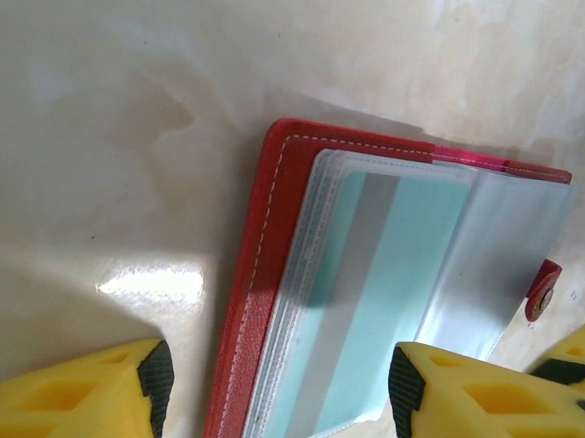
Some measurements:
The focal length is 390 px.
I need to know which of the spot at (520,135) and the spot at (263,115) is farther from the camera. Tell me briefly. The spot at (520,135), by depth.
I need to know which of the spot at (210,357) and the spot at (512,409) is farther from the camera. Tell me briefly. The spot at (210,357), by depth.
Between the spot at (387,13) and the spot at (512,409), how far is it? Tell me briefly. Close to 3.4 in.
